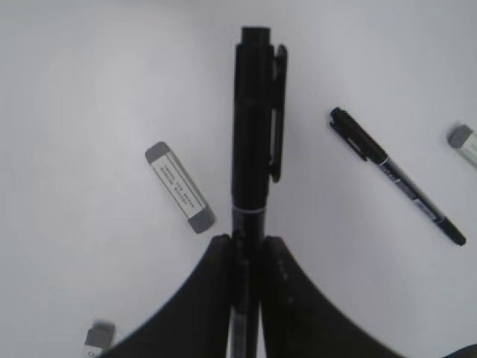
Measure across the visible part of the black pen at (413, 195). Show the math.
Physical size ≈ 14.1 cm
Edge pixels: (331, 112), (461, 244)
Size in the image = √((461 - 331)² + (244 - 112)²) = 185 px
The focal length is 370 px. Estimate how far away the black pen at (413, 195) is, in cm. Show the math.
Distance = focal length · physical size / size in the image = 370 · 14.1 / 185 = 28.2 cm
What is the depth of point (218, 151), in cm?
25.4
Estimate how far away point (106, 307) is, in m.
0.258
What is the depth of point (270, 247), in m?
0.108
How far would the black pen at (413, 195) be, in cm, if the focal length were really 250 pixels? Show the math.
Distance = focal length · physical size / size in the image = 250 · 14.1 / 185 = 19.1 cm
